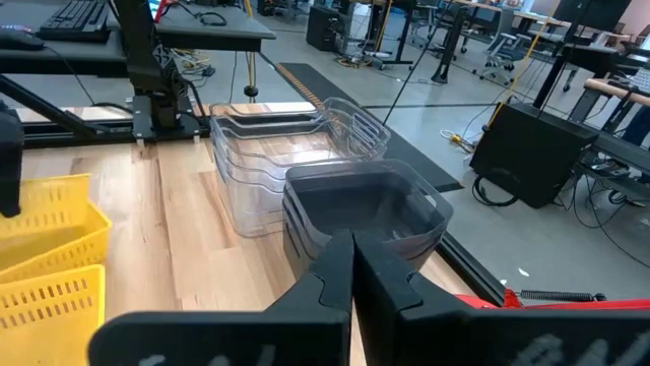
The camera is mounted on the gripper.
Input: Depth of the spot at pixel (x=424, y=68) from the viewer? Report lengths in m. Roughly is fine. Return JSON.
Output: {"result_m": 4.9}
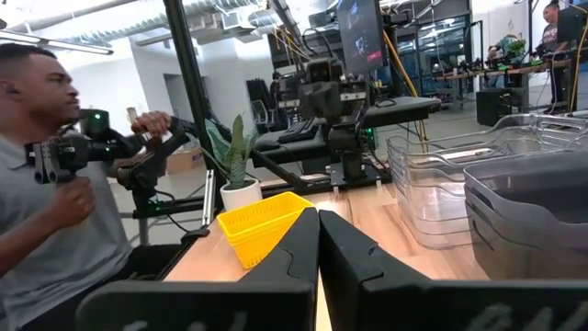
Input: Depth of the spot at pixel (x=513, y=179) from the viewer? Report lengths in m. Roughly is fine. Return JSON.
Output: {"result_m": 0.4}
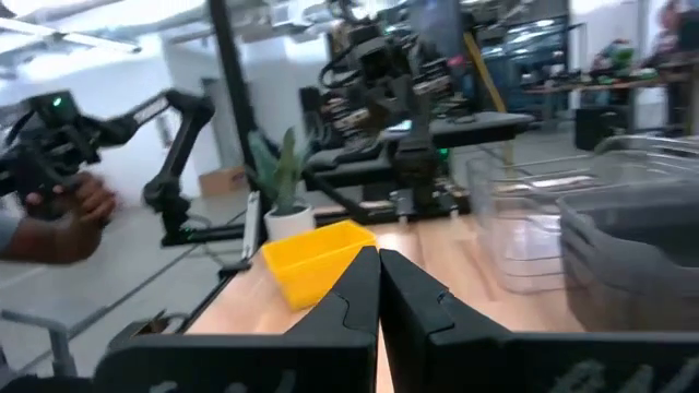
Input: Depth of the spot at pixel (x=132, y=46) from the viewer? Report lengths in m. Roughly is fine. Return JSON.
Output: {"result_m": 4.3}
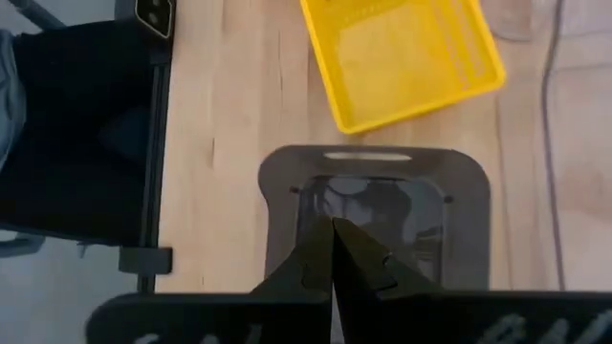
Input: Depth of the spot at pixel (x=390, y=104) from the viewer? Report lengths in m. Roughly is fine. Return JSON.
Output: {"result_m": 0.3}
